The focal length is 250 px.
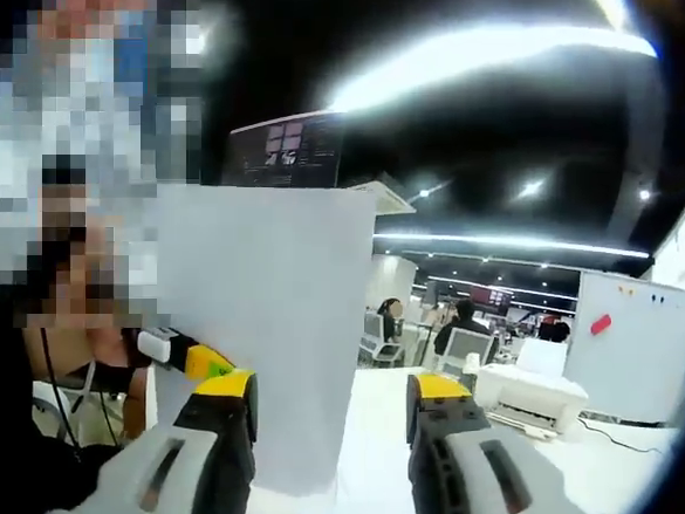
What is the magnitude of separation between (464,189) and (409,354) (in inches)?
99.94

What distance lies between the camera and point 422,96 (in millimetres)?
1865

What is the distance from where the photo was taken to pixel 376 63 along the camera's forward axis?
1.524 m

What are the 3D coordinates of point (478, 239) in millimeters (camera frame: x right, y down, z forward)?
(2427, -330, 3931)

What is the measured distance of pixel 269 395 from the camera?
0.185 metres

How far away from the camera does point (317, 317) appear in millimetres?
182

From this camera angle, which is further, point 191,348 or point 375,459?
point 375,459

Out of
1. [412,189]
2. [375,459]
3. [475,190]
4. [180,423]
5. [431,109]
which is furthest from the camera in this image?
[412,189]

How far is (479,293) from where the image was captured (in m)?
2.819

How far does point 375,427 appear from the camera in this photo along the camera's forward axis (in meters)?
0.432

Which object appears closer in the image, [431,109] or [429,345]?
[431,109]

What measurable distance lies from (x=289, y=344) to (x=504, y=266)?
19.574ft

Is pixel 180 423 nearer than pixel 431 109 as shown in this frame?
Yes

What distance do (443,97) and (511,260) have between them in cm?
412.3

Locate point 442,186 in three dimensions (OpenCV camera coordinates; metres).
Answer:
(1.359, -0.962, 3.082)

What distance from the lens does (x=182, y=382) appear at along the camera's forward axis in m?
0.175

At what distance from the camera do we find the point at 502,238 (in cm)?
358.1

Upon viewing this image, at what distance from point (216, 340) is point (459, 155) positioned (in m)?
2.952

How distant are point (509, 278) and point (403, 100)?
4649mm

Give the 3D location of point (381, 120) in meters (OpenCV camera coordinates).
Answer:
(0.424, -1.465, 2.328)

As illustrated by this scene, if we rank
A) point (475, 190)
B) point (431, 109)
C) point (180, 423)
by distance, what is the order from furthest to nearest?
point (475, 190), point (431, 109), point (180, 423)

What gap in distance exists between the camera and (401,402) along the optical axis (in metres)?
0.614

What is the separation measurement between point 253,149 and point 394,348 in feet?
8.993
